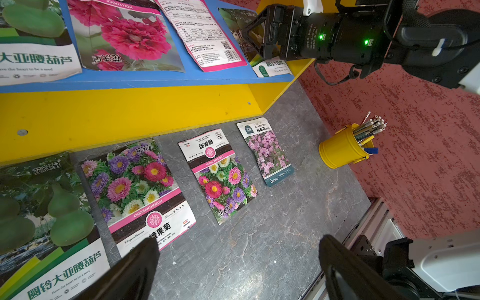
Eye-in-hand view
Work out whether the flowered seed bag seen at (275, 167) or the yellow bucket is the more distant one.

yellow bucket

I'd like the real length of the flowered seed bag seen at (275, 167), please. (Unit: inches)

6.6

